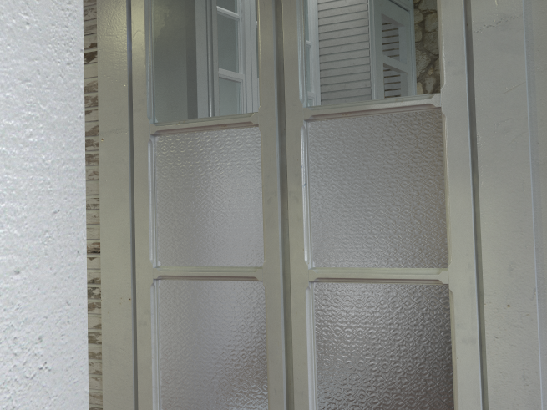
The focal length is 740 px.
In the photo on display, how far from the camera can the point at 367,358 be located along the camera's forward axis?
1816mm

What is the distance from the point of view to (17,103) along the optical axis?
344 millimetres

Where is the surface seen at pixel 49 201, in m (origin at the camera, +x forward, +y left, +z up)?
(0.36, 0.11, 0.00)

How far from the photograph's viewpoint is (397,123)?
5.80 ft

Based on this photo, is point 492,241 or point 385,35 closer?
point 492,241

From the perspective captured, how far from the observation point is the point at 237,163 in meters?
2.01

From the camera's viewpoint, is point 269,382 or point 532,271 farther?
point 269,382

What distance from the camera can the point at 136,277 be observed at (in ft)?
7.17

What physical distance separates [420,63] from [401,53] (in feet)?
0.18

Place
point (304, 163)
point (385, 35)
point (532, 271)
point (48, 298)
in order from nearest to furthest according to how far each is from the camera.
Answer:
point (48, 298) → point (532, 271) → point (385, 35) → point (304, 163)

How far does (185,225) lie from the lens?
6.92 feet

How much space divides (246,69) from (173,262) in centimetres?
58

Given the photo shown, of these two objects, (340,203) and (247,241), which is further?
(247,241)

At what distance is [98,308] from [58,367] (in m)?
1.97

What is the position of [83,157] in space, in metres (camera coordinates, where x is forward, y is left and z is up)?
(0.38, 0.09, 0.02)

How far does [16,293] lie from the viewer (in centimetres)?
34

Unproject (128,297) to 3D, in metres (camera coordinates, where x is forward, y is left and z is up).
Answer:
(2.20, 0.42, -0.27)

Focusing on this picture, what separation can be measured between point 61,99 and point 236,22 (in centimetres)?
171

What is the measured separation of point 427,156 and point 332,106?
282mm

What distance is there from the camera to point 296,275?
6.25 feet

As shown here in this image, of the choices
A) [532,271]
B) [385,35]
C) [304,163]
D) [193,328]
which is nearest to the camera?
[532,271]

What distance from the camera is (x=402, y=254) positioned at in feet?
5.79

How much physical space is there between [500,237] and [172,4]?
1.15 m
